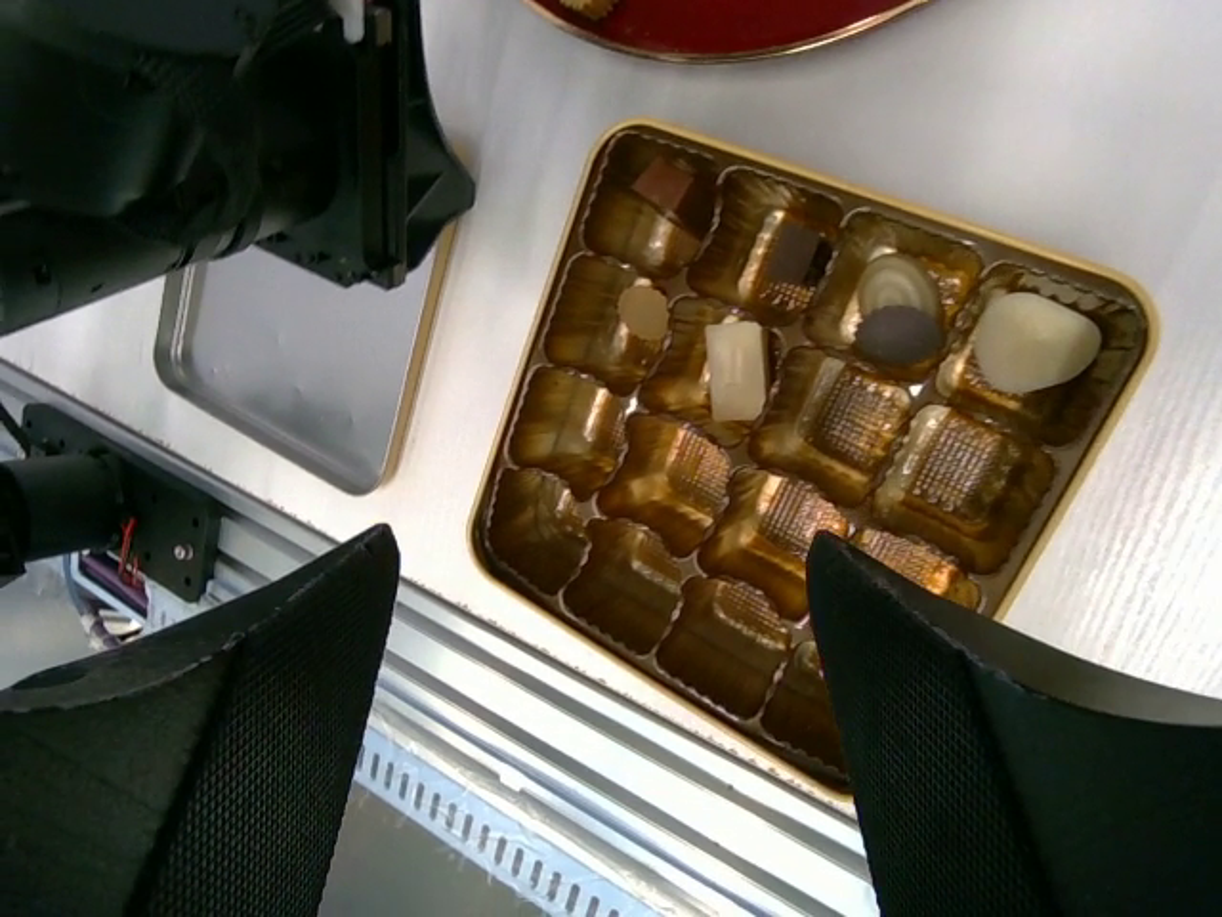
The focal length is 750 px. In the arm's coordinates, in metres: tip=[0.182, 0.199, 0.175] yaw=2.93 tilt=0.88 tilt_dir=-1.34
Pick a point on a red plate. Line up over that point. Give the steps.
Red plate: pixel (673, 29)
Where the gripper would land: (766, 480)
Error right in the picture ≈ -0.051 m
Error up in the picture ≈ 0.170 m
Picture right, in the arm's axes = (cos(yaw), sin(yaw)) = (cos(2.93), sin(2.93)) = (-0.978, 0.210)
Picture up, in the arm's axes = (-sin(yaw), cos(yaw)) = (-0.210, -0.978)
Move = error right × picture right + error up × picture up = -0.051 × (-0.978, 0.210) + 0.170 × (-0.210, -0.978) = (0.014, -0.177) m
New position = tip + move = (0.182, 0.199) + (0.014, -0.177) = (0.196, 0.022) m
Length of the move = √(0.014² + (-0.177)²) = 0.178 m
Lined up before the move (within 0.02 m)? 0.178 ≥ 0.02, so no
